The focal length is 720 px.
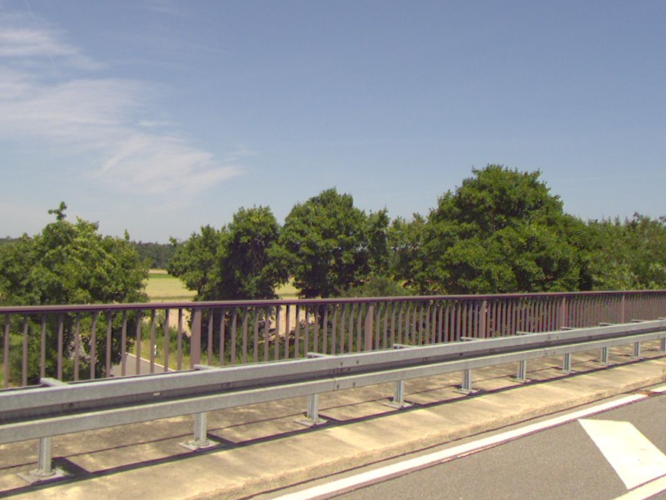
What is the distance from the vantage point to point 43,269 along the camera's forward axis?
34.6m

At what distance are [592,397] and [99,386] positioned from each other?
27.8m

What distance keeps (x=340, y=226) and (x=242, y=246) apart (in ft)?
27.8

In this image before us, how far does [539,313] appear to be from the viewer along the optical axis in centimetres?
1186

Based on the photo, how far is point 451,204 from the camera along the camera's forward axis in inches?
1732

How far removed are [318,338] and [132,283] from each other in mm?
25595

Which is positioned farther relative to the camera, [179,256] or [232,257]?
[179,256]

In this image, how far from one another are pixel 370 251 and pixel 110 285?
81.1 ft

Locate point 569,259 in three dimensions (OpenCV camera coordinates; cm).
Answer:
(1253, 53, 4066)

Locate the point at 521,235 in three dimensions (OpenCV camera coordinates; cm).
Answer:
(1034, -78, 4188)

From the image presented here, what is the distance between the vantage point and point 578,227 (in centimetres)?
4231

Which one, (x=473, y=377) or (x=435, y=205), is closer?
(x=473, y=377)

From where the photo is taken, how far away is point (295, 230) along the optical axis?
50533mm

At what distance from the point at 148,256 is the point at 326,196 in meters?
20.5

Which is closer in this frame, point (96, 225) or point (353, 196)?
point (96, 225)

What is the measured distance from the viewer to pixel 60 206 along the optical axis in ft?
120

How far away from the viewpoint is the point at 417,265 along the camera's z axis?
159ft

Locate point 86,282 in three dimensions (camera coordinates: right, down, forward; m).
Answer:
(-11.12, 1.40, 31.49)

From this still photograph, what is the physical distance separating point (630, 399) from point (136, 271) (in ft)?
87.5

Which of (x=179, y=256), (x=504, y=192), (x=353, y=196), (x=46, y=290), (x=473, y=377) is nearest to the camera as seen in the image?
(x=473, y=377)

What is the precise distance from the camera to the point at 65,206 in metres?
36.8

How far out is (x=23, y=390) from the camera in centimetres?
4009

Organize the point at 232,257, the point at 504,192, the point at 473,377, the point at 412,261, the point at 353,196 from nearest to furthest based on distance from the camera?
the point at 473,377
the point at 504,192
the point at 412,261
the point at 353,196
the point at 232,257
